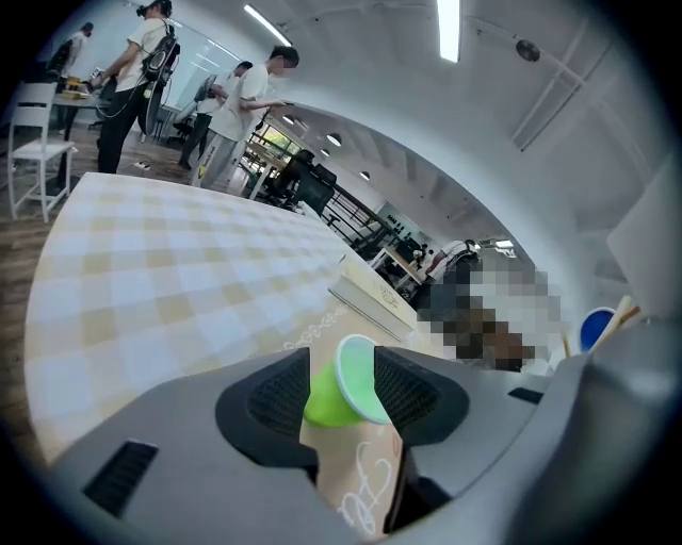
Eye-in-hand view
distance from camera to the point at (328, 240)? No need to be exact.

2 feet

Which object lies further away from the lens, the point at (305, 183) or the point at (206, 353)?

The point at (305, 183)

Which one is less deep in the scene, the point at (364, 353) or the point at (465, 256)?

The point at (364, 353)

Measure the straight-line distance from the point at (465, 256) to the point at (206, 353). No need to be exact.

7 feet

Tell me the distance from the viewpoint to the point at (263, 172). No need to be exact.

6 feet

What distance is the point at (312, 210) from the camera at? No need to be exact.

6 feet

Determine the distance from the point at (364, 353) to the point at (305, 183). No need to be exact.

7 feet

